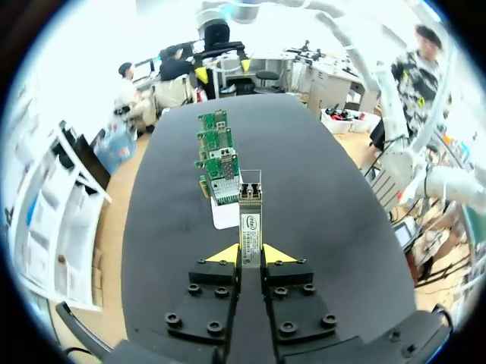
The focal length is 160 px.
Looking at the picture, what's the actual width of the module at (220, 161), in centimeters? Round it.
Maybe 6 cm.
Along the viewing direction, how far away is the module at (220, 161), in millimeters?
226 mm from the camera.
